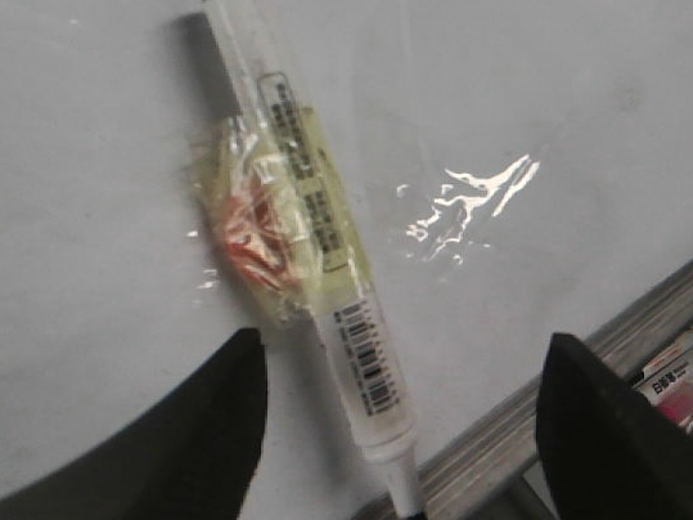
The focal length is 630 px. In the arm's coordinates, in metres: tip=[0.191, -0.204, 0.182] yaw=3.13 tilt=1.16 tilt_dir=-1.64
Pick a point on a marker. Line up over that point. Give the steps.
Marker: at (325, 273)
Spot straight below the gripper: (375, 464)
Offset right in the picture: about -0.016 m
Offset up in the picture: about 0.028 m
Picture right, in the arm's axes = (cos(yaw), sin(yaw)) = (cos(3.13), sin(3.13)) = (-1.000, 0.012)
Picture up, in the arm's axes = (-sin(yaw), cos(yaw)) = (-0.012, -1.000)
Move = offset right * picture right + offset up * picture up = -0.016 * (-1.000, 0.012) + 0.028 * (-0.012, -1.000) = (0.016, -0.028) m
Target = tip + move = (0.191, -0.204) + (0.016, -0.028) = (0.207, -0.232) m
Length of the move = sqrt(0.016^2 + (-0.028)^2) = 0.032 m
Lined up already (within 0.02 m)? 0.032 >= 0.02, so no
